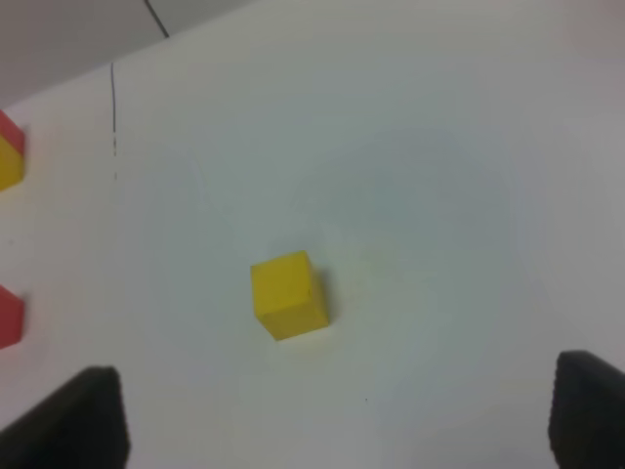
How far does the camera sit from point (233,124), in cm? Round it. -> 58 centimeters
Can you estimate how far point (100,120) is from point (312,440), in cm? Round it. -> 44 centimeters
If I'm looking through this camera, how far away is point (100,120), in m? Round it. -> 0.64 meters
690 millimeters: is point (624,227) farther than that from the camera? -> Nope
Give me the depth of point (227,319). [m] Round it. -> 0.45 meters
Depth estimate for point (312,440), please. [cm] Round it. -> 38 centimeters
